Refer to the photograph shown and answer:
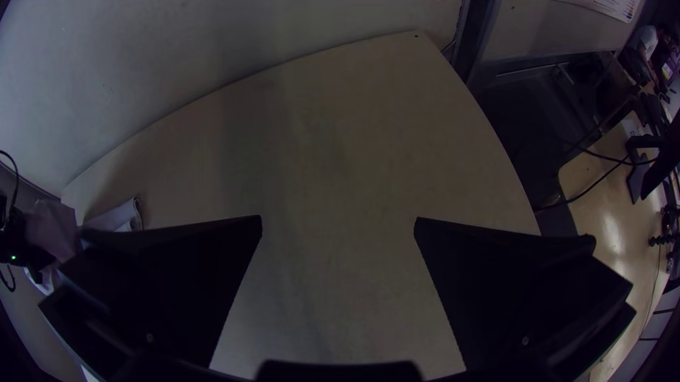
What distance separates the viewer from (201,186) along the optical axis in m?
0.332

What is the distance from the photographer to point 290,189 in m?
0.312

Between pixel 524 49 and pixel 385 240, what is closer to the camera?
pixel 385 240

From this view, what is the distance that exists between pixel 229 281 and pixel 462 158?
0.307m

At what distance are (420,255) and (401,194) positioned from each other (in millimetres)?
79

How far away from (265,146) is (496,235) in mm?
327

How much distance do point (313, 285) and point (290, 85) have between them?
1.005ft

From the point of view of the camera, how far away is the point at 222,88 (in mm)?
414

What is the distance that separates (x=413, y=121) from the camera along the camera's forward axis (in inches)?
12.97

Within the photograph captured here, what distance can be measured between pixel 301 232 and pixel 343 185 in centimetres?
7.9

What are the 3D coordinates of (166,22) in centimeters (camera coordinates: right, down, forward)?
(-27.7, -22.4, 27.0)

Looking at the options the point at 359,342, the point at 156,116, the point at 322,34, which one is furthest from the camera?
the point at 156,116

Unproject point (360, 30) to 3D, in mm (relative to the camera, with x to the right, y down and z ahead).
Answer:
(40, -245, 407)

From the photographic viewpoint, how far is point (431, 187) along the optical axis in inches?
11.36

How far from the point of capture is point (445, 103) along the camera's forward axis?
1.095ft

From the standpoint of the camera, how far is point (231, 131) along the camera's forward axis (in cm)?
36.5

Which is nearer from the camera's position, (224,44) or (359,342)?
(359,342)

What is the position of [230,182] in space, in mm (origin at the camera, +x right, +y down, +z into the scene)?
(-156, 31, 328)

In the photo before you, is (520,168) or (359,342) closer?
(359,342)

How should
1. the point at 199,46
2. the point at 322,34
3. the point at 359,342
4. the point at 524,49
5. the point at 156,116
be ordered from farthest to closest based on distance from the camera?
the point at 524,49
the point at 156,116
the point at 322,34
the point at 199,46
the point at 359,342

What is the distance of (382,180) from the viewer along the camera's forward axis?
0.301 m

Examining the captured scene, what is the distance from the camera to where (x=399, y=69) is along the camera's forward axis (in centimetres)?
37.1

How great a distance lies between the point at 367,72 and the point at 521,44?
0.531 meters
